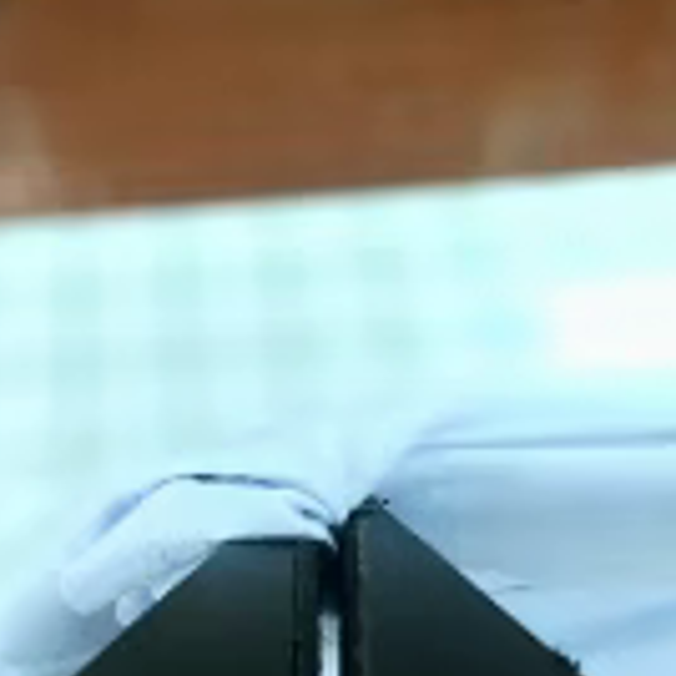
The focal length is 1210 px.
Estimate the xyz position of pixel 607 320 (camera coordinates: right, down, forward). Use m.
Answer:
(0.197, -0.013, 0.884)

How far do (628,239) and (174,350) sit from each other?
35.8 cm

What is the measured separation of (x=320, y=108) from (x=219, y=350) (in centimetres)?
31.0

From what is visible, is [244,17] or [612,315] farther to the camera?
[244,17]

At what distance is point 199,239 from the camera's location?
37.09 inches

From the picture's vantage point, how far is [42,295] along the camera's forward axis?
0.906 metres

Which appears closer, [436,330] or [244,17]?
[436,330]

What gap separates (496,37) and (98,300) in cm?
47.8

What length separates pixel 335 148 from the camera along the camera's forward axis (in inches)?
41.25

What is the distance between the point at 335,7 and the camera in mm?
1178

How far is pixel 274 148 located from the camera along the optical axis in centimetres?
105.1

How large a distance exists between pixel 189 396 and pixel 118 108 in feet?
1.207

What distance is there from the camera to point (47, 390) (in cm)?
84.8

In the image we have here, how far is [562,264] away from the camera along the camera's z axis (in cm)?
92.0

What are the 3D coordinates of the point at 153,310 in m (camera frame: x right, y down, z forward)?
(-0.136, -0.020, 0.896)

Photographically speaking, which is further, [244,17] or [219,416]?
[244,17]

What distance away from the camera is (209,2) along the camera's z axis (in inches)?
47.01

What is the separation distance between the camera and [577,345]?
2.849 ft

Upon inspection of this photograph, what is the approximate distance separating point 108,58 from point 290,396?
18.42 inches

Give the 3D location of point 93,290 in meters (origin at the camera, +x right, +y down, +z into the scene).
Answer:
(-0.183, -0.036, 0.909)

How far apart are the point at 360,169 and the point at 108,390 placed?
0.315m
